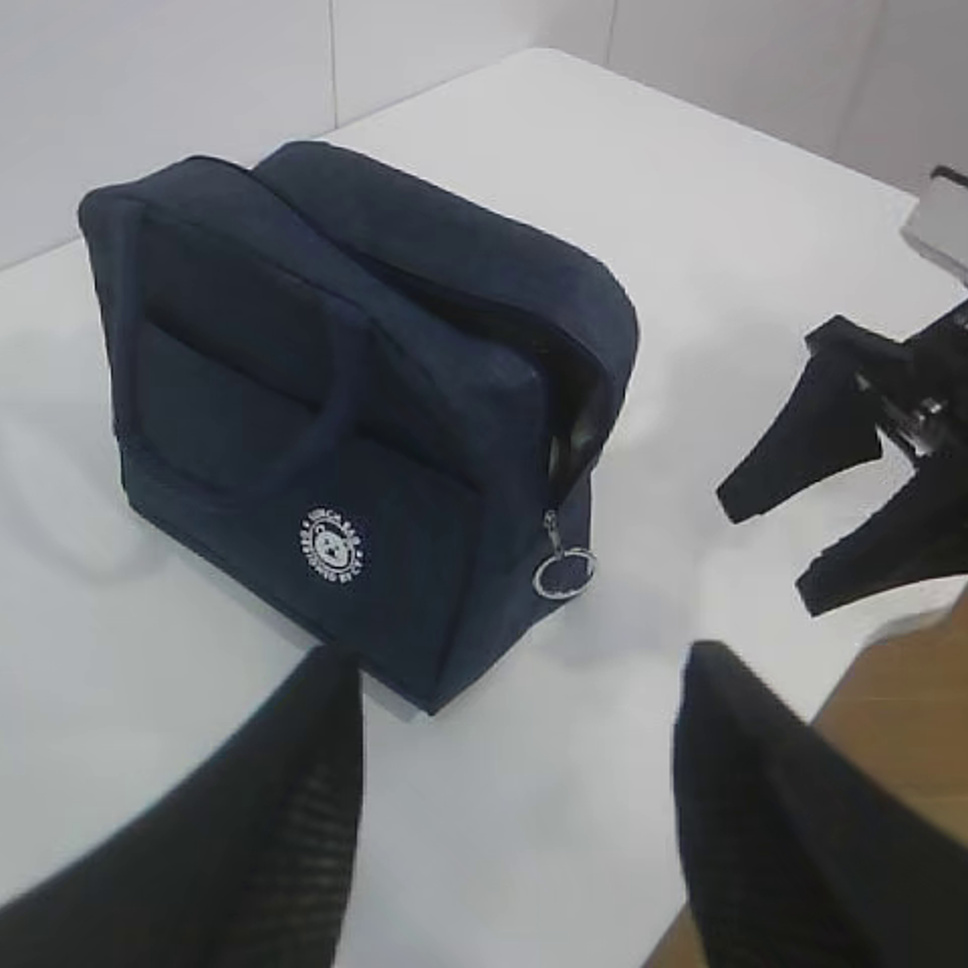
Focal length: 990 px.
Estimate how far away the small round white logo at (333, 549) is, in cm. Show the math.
Real size: about 3.6 cm
Endpoints: (309, 512), (354, 579)
Size in the image = sqrt((354 - 309)^2 + (579 - 512)^2) = 81 px
Distance from the camera = focal length * real size / size in the image = 990 * 3.6 / 81 = 44.0 cm
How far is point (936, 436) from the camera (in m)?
0.338
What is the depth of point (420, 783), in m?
0.423
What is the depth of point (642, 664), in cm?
47.7
